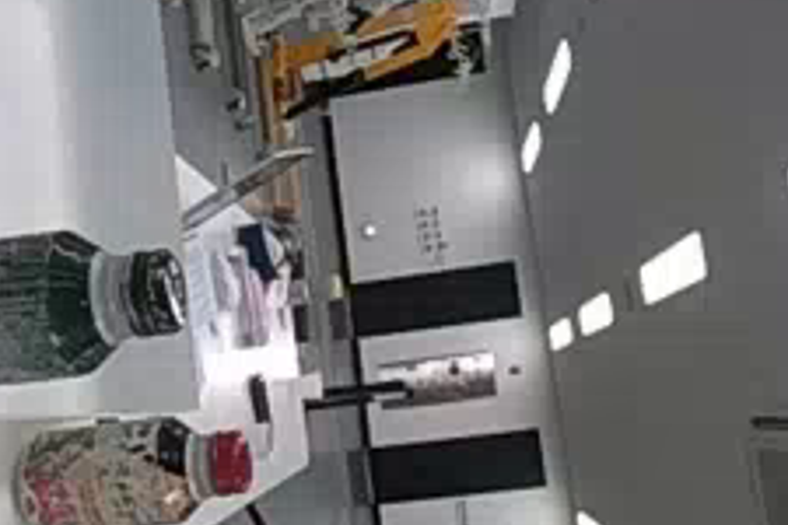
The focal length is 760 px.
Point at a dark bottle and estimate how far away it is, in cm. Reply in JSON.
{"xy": [75, 299], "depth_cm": 32.0}
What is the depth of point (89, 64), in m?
0.564
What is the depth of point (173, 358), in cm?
54.0
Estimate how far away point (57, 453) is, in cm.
44.3
